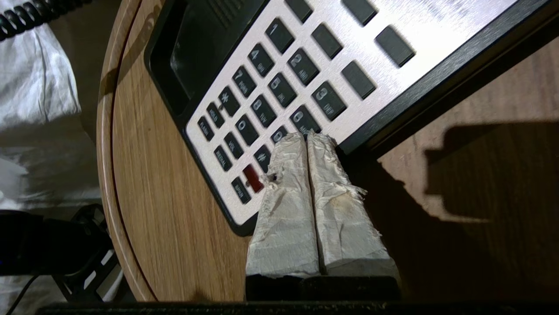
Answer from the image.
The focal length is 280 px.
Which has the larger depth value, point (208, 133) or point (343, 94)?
point (208, 133)
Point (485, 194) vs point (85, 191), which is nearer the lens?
point (485, 194)
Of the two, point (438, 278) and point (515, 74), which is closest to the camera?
point (515, 74)
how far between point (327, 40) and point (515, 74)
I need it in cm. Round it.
9
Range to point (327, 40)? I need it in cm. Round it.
13
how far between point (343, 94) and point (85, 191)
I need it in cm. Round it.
59
